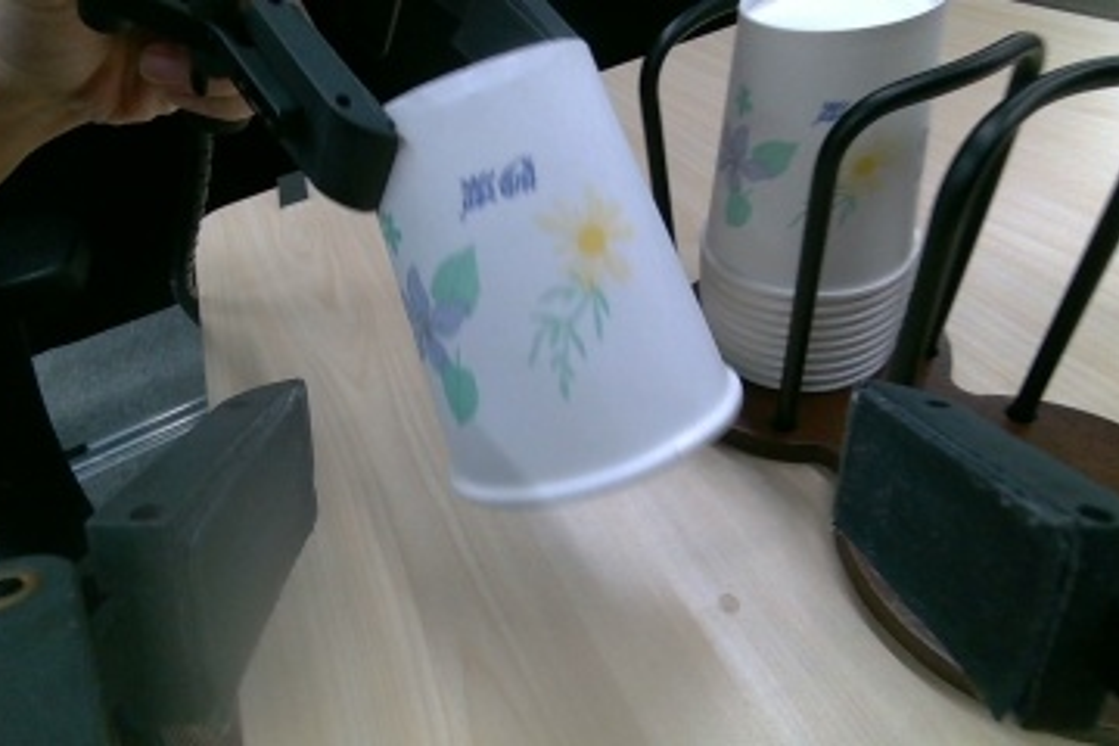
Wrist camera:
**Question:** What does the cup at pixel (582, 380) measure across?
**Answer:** About 0.055 metres.

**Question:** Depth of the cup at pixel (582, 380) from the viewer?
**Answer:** About 0.132 metres.

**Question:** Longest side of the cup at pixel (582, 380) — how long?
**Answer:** About 0.084 metres.

